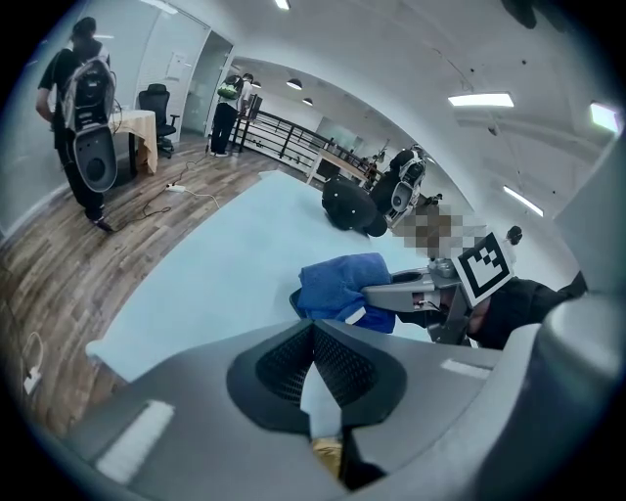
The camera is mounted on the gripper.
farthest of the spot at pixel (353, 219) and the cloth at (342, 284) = spot at pixel (353, 219)
